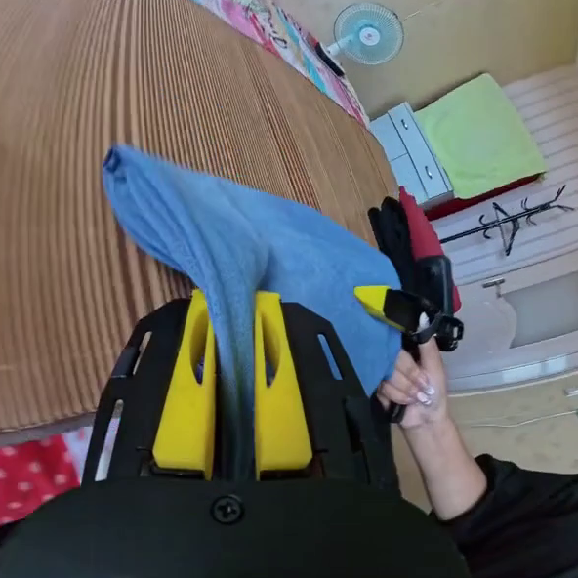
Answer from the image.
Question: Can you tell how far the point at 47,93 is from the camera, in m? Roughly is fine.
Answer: 0.16m

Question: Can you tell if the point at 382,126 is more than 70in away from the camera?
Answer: Yes

